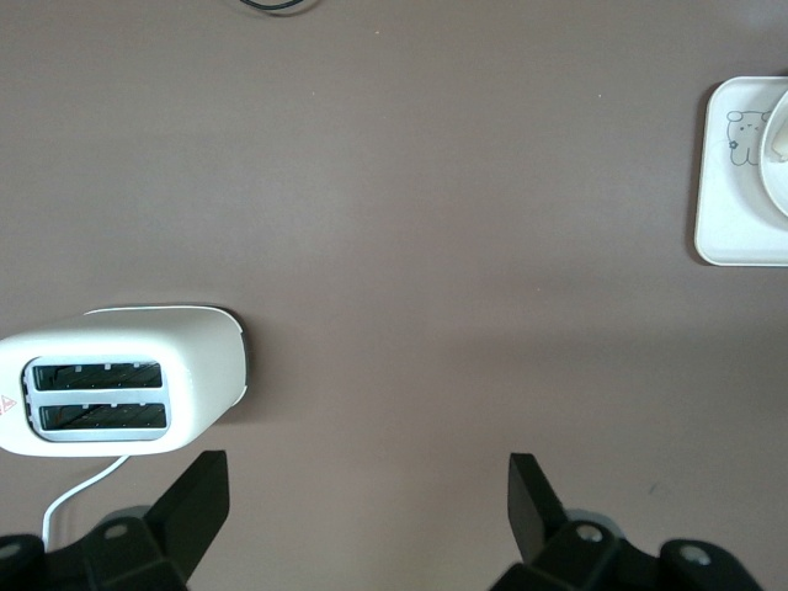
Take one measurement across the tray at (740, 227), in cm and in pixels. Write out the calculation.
Physical span ≈ 22.3 cm
Edge pixels: (741, 78), (741, 265)
Span in the image = 265 − 78 = 187 px
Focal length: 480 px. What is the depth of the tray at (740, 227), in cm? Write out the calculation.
Depth = focal length × physical span ÷ span in the image = 480 × 22.3 ÷ 187 = 57.2 cm
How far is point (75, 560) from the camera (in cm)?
10.1
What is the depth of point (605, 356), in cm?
61.1
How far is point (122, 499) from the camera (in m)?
0.65
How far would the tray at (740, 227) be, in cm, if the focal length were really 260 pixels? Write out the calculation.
Depth = focal length × physical span ÷ span in the image = 260 × 22.3 ÷ 187 = 31.0 cm
